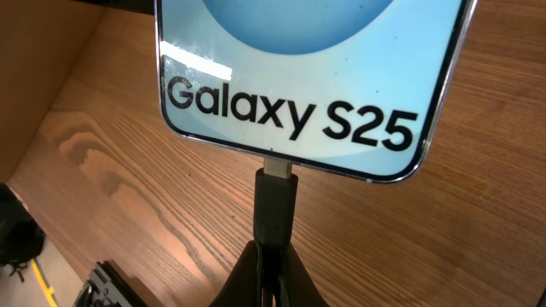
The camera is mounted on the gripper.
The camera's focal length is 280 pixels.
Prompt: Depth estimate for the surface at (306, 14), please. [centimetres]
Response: Seen from the camera, the surface at (306, 14) lies at a depth of 5.9 cm.

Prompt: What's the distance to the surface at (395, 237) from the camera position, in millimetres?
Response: The estimated depth of the surface at (395, 237) from the camera is 304 mm.

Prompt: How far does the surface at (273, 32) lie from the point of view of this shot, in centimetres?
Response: The estimated depth of the surface at (273, 32) from the camera is 6.2 cm.

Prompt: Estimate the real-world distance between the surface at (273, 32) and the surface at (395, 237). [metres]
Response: Measured in 3D, the distance from the surface at (273, 32) to the surface at (395, 237) is 0.304 m.

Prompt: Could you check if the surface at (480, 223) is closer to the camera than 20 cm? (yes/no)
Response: no

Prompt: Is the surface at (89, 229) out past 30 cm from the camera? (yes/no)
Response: yes

